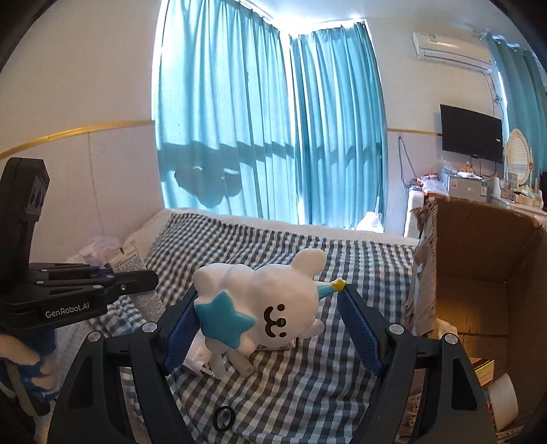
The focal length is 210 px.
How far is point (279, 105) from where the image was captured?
176.8 centimetres

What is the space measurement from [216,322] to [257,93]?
5.678ft

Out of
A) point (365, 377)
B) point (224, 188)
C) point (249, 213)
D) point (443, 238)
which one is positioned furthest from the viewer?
point (249, 213)

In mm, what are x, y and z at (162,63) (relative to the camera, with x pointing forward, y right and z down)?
(717, -560, -843)

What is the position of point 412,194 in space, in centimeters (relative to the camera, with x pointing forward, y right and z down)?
(136.9, 108.3, -26.7)

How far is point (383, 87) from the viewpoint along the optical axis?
145.5cm

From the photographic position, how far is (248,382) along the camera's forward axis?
0.748 ft

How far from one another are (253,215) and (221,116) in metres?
0.723

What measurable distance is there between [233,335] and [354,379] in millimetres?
217

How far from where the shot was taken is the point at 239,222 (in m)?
0.585

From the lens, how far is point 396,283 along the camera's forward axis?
0.293 m

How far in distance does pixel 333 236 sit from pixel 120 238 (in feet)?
2.613

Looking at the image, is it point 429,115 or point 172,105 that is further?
point 429,115

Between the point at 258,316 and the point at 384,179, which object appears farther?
the point at 384,179

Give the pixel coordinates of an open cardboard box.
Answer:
(479,273)

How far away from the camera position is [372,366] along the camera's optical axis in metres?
0.064

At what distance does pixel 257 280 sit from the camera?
9.4 centimetres

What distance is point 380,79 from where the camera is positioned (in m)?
1.436
